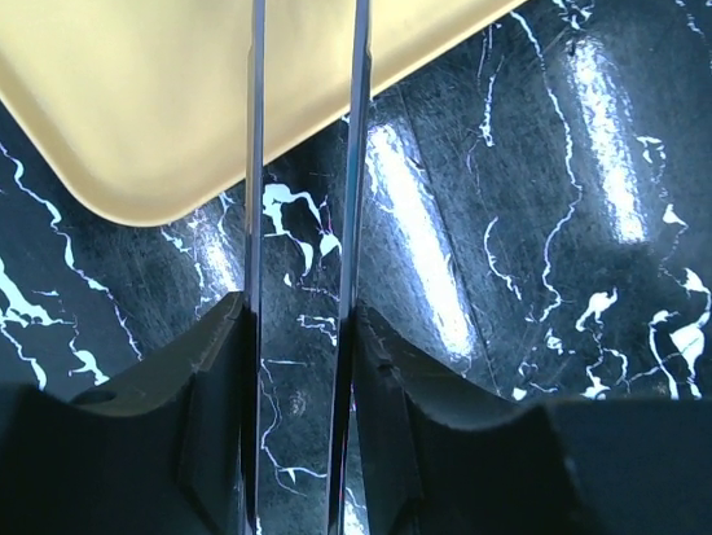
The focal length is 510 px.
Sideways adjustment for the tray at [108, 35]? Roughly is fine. 75 millimetres left
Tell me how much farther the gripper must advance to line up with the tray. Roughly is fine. 103 millimetres
